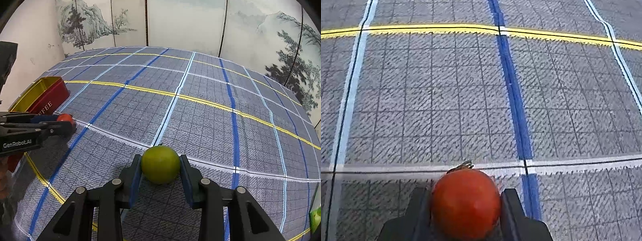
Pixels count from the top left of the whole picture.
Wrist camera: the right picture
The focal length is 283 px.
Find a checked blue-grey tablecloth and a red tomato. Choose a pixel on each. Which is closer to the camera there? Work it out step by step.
Checked blue-grey tablecloth: at (508, 96), depth ≈ 17.4 cm
Red tomato: at (465, 210), depth ≈ 10.8 cm
Compare the depths: 10.8 < 17.4
Closer: red tomato
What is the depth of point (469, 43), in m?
0.197
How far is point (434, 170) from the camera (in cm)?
14.5
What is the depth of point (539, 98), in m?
0.176
